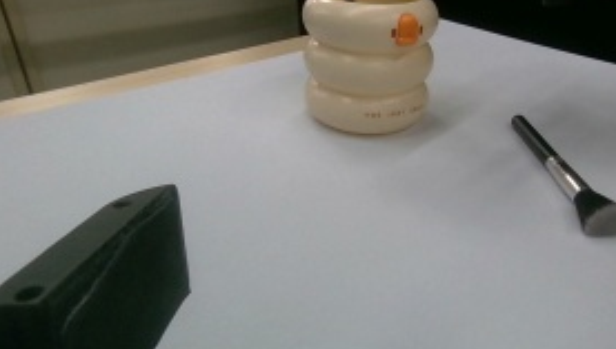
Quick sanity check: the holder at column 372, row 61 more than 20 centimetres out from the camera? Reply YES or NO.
YES
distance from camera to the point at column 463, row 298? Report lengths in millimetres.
225 millimetres
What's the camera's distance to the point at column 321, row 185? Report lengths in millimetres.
312 millimetres
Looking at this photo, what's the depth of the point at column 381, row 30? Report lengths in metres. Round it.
0.32 metres
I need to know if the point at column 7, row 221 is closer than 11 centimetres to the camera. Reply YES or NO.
NO
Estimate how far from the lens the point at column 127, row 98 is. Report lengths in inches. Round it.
17 inches
